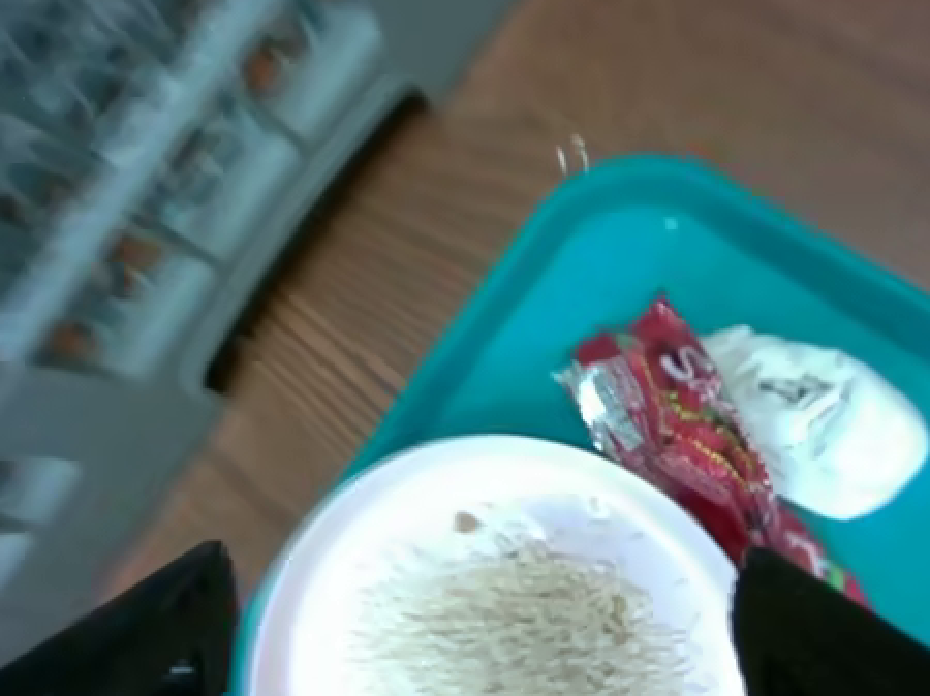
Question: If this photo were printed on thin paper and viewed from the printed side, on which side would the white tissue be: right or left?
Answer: right

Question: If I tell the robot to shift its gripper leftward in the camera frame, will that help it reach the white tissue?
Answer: no

